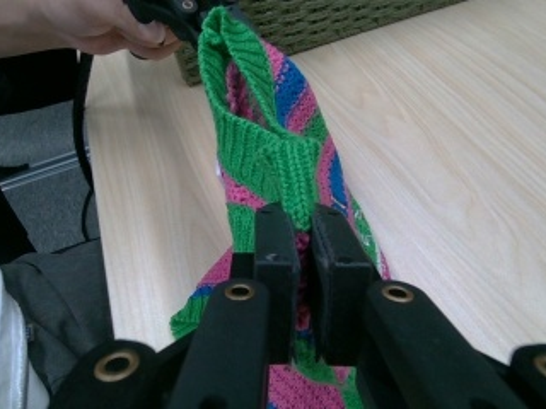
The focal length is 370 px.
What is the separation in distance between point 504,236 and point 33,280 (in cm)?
40.2

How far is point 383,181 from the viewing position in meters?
0.28

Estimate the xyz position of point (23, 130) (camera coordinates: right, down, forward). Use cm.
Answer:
(-103.1, -30.7, 148.0)

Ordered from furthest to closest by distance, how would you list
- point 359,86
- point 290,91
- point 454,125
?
point 359,86
point 454,125
point 290,91

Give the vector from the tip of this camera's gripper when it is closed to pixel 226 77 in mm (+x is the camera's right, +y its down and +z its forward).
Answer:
(-27, -66, 61)

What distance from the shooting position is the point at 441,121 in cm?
30.5

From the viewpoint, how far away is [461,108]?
312 mm

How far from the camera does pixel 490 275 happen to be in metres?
0.23

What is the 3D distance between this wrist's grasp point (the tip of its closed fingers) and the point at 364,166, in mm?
189

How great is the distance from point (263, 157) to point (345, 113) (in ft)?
0.72

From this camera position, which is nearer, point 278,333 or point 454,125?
point 278,333

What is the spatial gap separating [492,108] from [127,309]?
31.8cm

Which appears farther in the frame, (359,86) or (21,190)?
(21,190)

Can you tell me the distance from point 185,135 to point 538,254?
27.4cm

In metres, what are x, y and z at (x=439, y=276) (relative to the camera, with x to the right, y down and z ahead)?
(0.101, 0.044, 0.228)

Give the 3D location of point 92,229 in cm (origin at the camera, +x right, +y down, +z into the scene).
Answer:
(-57.6, 7.9, 116.2)

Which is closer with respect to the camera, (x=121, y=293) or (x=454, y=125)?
(x=121, y=293)

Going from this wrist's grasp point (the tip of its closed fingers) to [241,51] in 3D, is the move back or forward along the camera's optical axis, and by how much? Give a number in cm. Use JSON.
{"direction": "forward", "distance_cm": 6.1}

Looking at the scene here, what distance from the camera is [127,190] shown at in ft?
0.97

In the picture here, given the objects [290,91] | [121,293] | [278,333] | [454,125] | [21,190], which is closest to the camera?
[278,333]

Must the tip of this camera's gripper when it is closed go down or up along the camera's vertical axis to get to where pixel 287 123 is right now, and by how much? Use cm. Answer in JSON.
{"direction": "up", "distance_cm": 4.5}

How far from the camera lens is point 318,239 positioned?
0.291 ft

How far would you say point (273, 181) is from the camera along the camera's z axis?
0.412ft

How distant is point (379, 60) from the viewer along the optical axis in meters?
0.36

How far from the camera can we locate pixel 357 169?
0.28 meters

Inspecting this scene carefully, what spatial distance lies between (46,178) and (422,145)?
140.6 cm

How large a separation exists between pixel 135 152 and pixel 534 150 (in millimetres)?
315
